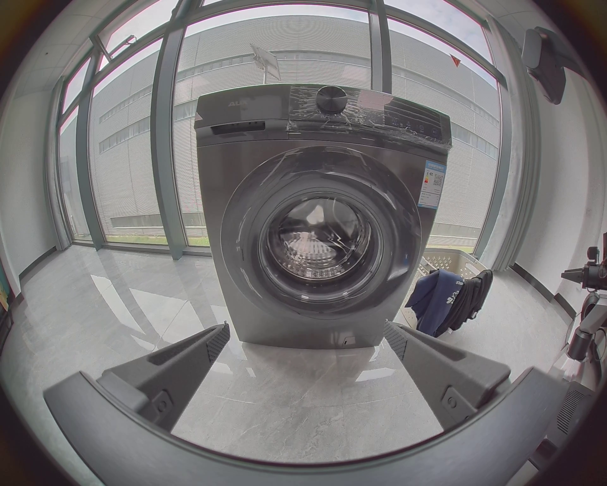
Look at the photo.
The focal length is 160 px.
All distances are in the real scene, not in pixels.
What's the straight distance from the point at <275, 163> over to the point at <177, 174>? Answer: 122.1 centimeters
What is the distance between the camera and the point at <407, 318>? Answer: The camera is 72.6 centimeters from the point at <407, 318>.
Judging by depth only, is the point at <236, 176> nearer to the viewer than the point at <177, 174>? Answer: Yes
What depth would a depth sensor at the camera report for the point at <275, 163>? Answer: About 31.3 centimeters.
Judging by depth only, is the point at <286, 362> nearer to the viewer than the point at <392, 205>? Answer: No
